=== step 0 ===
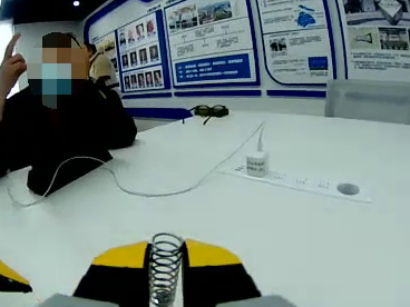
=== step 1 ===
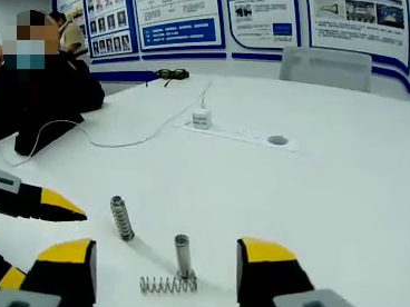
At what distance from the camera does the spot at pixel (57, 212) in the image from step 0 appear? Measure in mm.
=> Maybe 321 millimeters.
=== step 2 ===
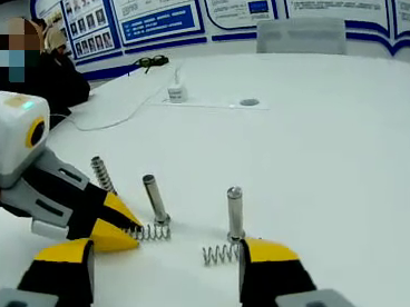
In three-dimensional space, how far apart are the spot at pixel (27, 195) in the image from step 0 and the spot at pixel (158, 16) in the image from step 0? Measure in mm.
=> ~2950 millimeters
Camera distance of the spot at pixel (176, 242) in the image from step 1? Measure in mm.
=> Around 176 millimeters.
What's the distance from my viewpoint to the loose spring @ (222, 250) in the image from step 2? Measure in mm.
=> Roughly 193 millimeters.
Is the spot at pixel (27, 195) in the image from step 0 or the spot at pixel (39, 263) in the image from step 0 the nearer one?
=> The spot at pixel (39, 263) in the image from step 0 is closer.
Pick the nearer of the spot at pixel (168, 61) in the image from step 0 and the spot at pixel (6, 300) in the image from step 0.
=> The spot at pixel (6, 300) in the image from step 0 is closer to the camera.
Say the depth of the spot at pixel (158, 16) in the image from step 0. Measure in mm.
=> About 2631 millimeters from the camera.
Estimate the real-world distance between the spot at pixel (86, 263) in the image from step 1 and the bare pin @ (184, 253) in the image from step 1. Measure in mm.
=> approx 116 millimeters
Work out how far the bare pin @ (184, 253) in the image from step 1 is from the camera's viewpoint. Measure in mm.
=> Looks like 180 millimeters.
